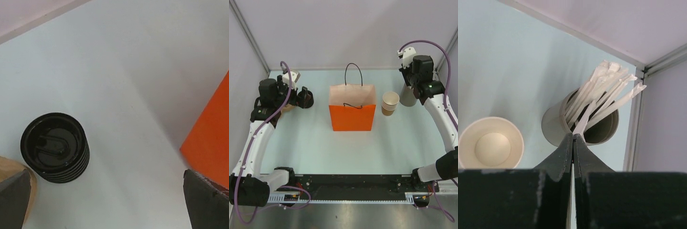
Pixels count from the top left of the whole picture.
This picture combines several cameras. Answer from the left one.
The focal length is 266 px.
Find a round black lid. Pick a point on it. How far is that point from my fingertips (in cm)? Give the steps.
Where the fingertips would meet: pixel (105, 178), depth ≈ 14.9 cm
Round black lid: pixel (54, 147), depth ≈ 37.5 cm
Forward = object depth − fingertip depth = 37.5 − 14.9 = 22.6 cm
Right of the fingertips ≈ -7.5 cm
Down from the fingertips ≈ -1.6 cm
Total distance = √(forward² + right² + down²) = √(22.6² + (-7.5)² + (-1.6)²) = 23.9 cm
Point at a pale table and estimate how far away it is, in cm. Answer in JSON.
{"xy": [126, 62], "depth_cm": 47.8}
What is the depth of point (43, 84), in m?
0.476
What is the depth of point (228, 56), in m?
0.466
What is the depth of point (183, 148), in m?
0.397
